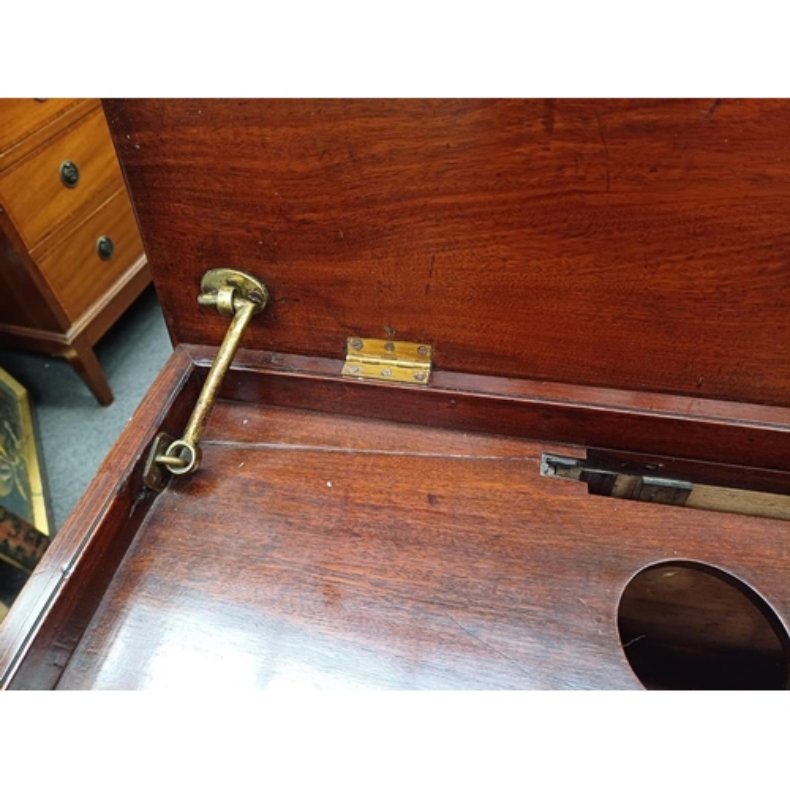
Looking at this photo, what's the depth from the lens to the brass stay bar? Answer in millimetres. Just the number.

568

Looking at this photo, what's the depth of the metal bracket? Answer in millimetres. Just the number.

591

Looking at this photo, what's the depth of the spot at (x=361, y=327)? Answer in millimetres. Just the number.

581

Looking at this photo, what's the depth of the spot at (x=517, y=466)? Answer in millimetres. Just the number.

585

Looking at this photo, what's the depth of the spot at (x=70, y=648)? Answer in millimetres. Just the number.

512

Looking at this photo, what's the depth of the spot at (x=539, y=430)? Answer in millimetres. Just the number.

591

